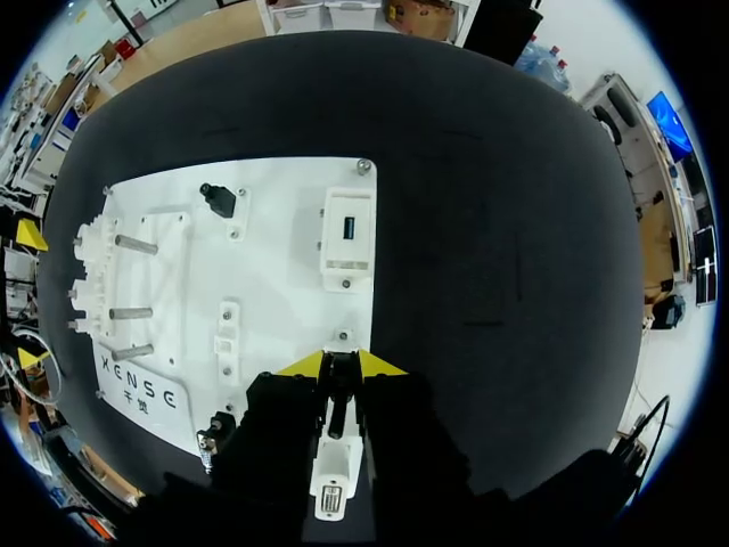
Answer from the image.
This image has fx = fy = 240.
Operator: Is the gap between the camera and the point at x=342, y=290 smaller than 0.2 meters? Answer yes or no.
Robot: Yes.
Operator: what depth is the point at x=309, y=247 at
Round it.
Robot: 0.15 meters.
